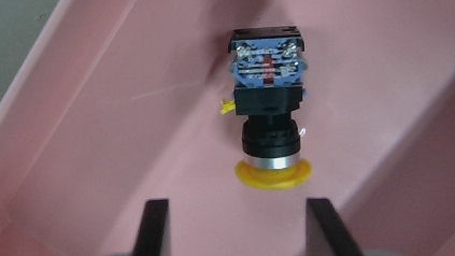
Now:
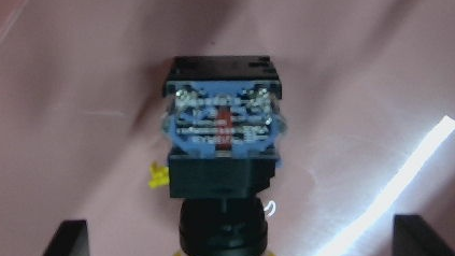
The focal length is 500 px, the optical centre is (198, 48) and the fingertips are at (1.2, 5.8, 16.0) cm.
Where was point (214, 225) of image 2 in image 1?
[264, 132]
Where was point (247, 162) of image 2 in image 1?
[284, 90]
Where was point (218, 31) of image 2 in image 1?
[262, 12]
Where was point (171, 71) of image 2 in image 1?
[232, 36]
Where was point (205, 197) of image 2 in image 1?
[259, 114]
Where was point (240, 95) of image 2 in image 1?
[277, 47]
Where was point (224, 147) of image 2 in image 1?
[268, 81]
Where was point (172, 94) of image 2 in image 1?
[234, 49]
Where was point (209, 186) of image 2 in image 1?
[260, 106]
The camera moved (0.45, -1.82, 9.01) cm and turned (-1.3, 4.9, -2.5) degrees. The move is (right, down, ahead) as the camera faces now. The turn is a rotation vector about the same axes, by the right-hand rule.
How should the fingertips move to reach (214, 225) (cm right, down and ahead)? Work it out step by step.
Same point in image 1: (264, 132)
Lens distortion: small
Corrected for the turn = (264, 132) rotated by (1.3, -4.9, 2.5) degrees = (217, 122)
Shift in y = 122 - 225 = -103 px
Pixels from centre = 122 - 48 = 74 px
Depth = (focal length * move down - pixels from centre * move ahead) / shift = (500 * (-1.82) - 74 * 9.01) / (-103) = (-910 - 666.74) / (-103) = -1576.74 / (-103) = 15.3 cm
Right of the camera = (x - centre x) * depth / focal length = (214 - 198) * 15.3 / 500 = 0.5 cm
Down from the camera = (y - centre y) * depth / focal length = (225 - 48) * 15.3 / 500 = 5.4 cm
Offset = (right, down, depth) - fingertips = (0.5, 5.4, 15.3) - (1.2, 5.8, 16.0) = (-0.7, -0.4, -0.7) cm
Is that point where the fingertips would close? yes
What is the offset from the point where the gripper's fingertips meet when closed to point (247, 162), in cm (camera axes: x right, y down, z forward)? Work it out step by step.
Same point in image 1: (284, 90)
Lens distortion: small
Corrected for the turn = (284, 90) rotated by (1.3, -4.9, 2.5) degrees = (239, 81)
Shift in y = 81 - 162 = -81 px
Pixels from centre = 81 - 48 = 33 px
Depth = (focal length * move down - pixels from centre * move ahead) / shift = (500 * (-1.82) - 33 * 9.01) / (-81) = (-910 - 297.33) / (-81) = -1207.33 / (-81) = 14.9 cm
Right of the camera = (x - centre x) * depth / focal length = (247 - 198) * 14.9 / 500 = 1.5 cm
Down from the camera = (y - centre y) * depth / focal length = (162 - 48) * 14.9 / 500 = 3.4 cm
Offset = (right, down, depth) - fingertips = (1.5, 3.4, 14.9) - (1.2, 5.8, 16.0) = (0.3, -2.4, -1.1) cm
Is that point where the fingertips would close? no
